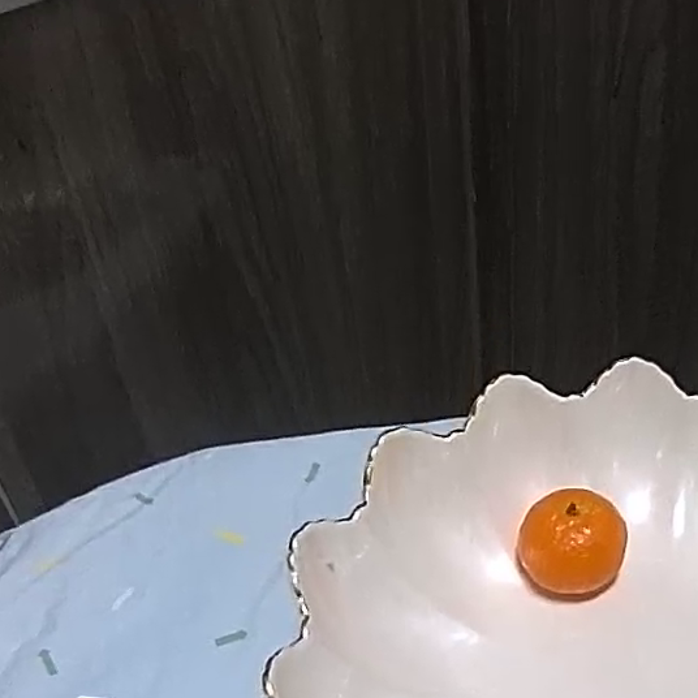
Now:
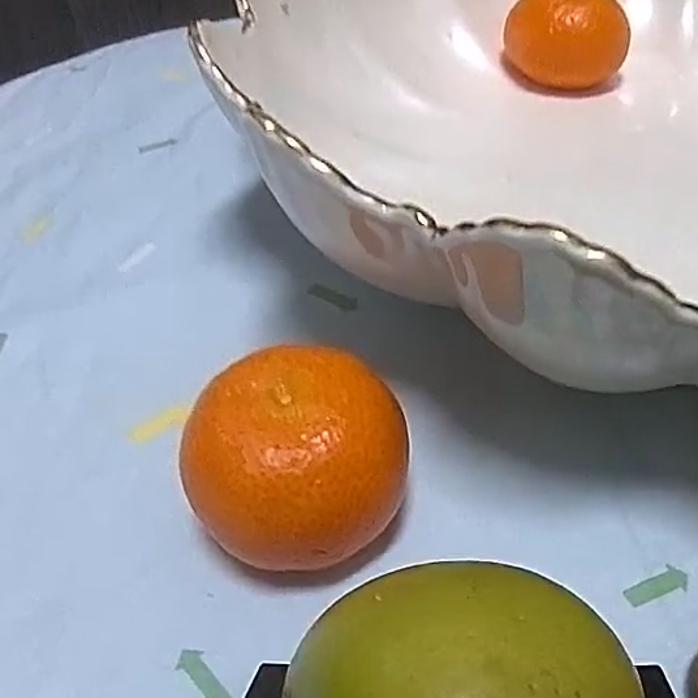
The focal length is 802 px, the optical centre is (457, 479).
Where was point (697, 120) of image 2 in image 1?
[682, 620]
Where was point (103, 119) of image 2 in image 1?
[178, 588]
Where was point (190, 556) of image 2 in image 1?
out of view
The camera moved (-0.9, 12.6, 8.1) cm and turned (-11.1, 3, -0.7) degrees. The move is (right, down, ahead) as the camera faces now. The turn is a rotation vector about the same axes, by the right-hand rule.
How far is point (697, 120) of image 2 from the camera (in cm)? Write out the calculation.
Same point in image 1: (682, 620)
Lens distortion: too large to triangulate
Depth ≈ 26.4 cm
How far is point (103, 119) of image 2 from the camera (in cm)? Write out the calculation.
Same point in image 1: (178, 588)
Lens distortion: too large to triangulate
Depth ≈ 27.9 cm
